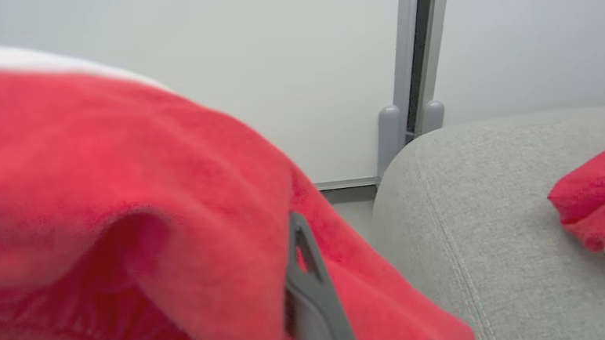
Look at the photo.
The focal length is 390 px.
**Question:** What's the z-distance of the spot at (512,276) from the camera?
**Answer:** ~26.1 cm

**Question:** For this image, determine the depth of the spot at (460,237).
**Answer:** ~30.9 cm

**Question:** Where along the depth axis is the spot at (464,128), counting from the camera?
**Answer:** ~44.7 cm

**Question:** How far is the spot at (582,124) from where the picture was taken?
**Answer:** ~40.4 cm

